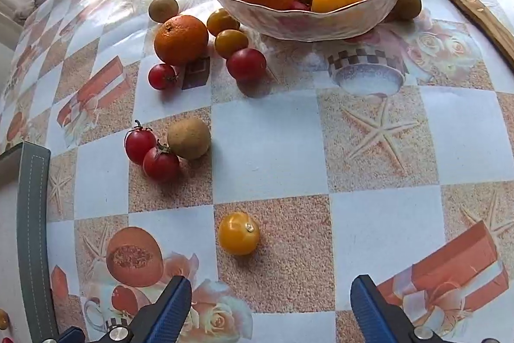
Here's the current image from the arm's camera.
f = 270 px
[request] If you read the image row by row starting at the top edge, which of the small yellow tomato at (239, 230) or the tan fruit at (189, 139) comes up first?
1) the tan fruit
2) the small yellow tomato
[reply] 1) the tan fruit
[request] Trimming the picture strip by strip from its bottom, does the tan fruit at (189, 139) survive longer than the small yellow tomato at (239, 230)?
1) yes
2) no
[reply] 1) yes
